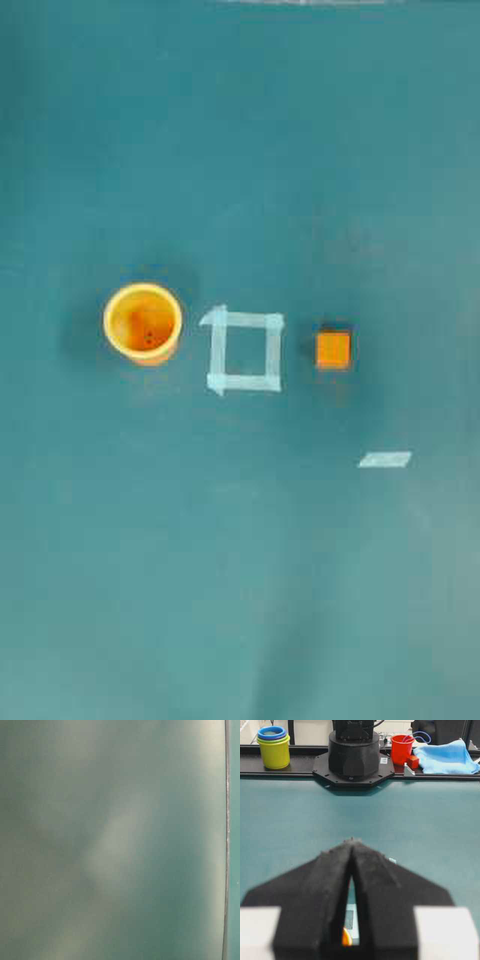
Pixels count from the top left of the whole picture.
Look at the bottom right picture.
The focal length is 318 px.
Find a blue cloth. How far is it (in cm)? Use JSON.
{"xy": [446, 757], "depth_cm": 83.7}
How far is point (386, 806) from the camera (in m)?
0.678
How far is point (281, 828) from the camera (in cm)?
60.9
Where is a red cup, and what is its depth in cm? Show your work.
Pixel: (401, 748)
Edge pixels: (391, 747), (411, 752)
Apparent size = √((411 - 391)² + (752 - 747)²) = 21 px
Actual size ≈ 5.0 cm
Distance from the camera = focal length · actual size / apparent size = 318 · 5.0 / 21 = 75.7 cm
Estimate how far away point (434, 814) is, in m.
0.657
